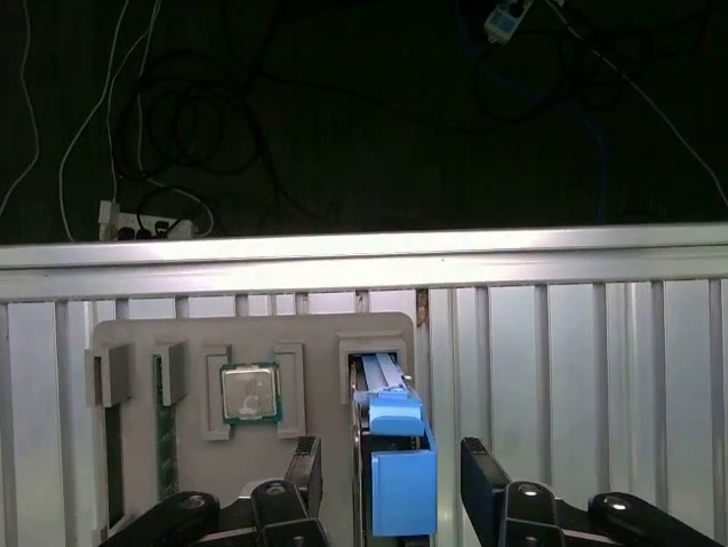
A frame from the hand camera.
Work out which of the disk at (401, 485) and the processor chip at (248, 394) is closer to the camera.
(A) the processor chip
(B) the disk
(B) the disk

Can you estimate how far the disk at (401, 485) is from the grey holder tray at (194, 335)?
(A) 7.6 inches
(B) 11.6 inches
(A) 7.6 inches

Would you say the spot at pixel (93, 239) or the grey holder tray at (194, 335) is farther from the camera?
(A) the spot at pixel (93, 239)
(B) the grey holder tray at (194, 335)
(A) the spot at pixel (93, 239)

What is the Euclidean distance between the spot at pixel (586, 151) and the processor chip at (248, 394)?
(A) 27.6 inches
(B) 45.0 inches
(B) 45.0 inches

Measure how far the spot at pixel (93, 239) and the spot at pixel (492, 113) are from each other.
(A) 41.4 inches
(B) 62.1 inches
(A) 41.4 inches

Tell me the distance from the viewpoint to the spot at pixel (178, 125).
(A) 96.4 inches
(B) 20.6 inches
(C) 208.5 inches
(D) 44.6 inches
(D) 44.6 inches

